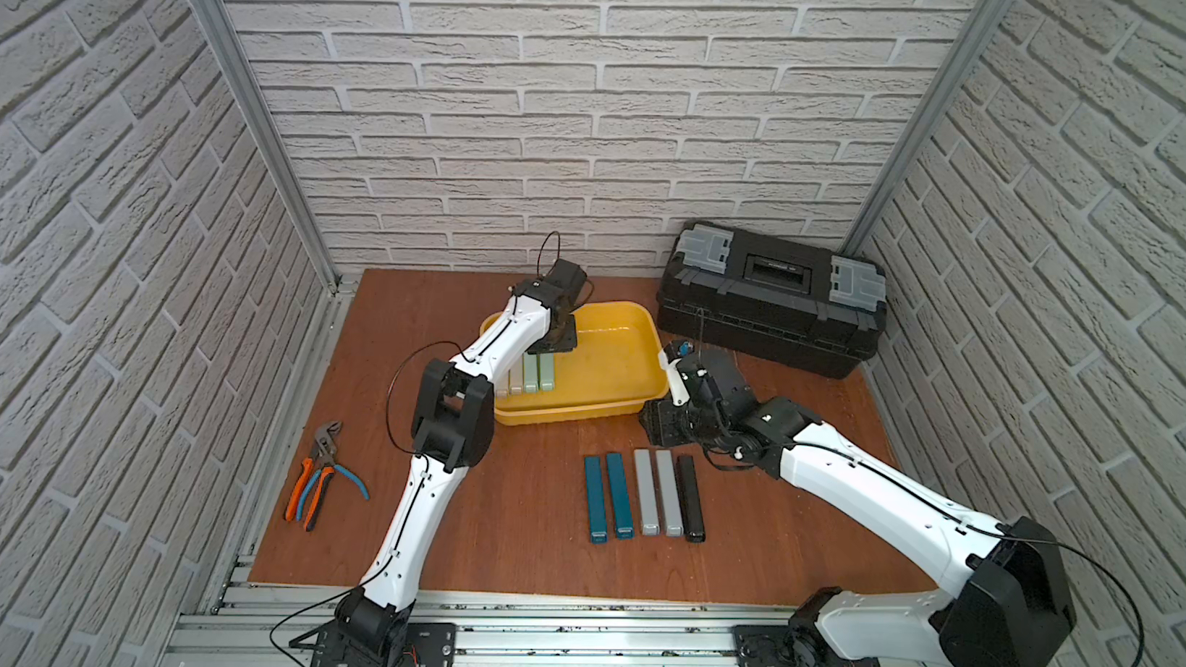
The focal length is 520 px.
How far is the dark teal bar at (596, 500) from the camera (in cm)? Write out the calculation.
Endpoints: (594, 455), (599, 544)
Real size ≈ 14.7 cm
Size in the image = √((599 − 594)² + (544 − 455)²) = 89 px
Distance from the camera = focal length × real size / size in the image = 520 × 14.7 / 89 = 85.9 cm
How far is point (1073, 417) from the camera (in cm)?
67.9
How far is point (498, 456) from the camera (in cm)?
95.3
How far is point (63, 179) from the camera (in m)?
0.573
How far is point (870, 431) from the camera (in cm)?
99.6
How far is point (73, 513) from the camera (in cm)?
59.9
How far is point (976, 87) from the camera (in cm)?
84.8
